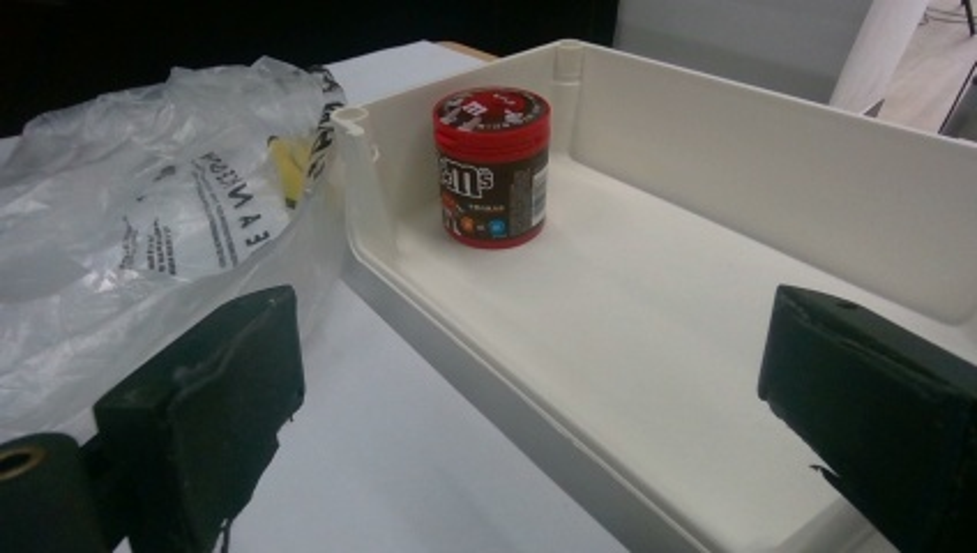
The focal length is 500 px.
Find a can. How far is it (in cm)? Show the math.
Pixel: (489, 120)
Endpoints: (491, 88), (491, 247)
Size in pixels = 247 − 88 = 159 px
Actual size ≈ 8.9 cm
Depth = focal length × actual size / size in pixels = 500 × 8.9 / 159 = 28.0 cm
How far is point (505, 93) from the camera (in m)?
0.281
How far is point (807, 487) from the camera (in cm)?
18.6
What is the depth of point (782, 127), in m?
0.273
